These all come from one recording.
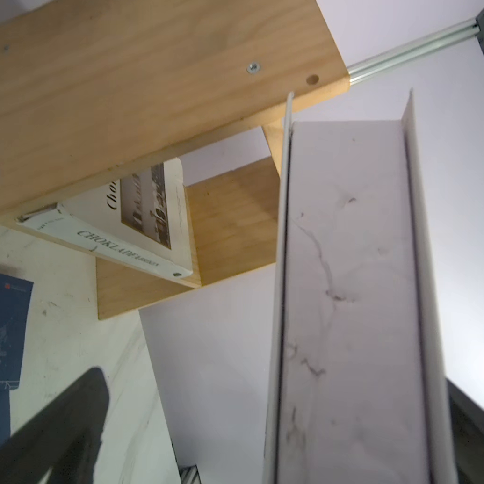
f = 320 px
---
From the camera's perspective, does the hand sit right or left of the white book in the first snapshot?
right
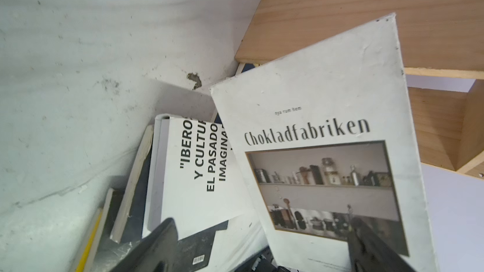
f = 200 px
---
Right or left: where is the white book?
right
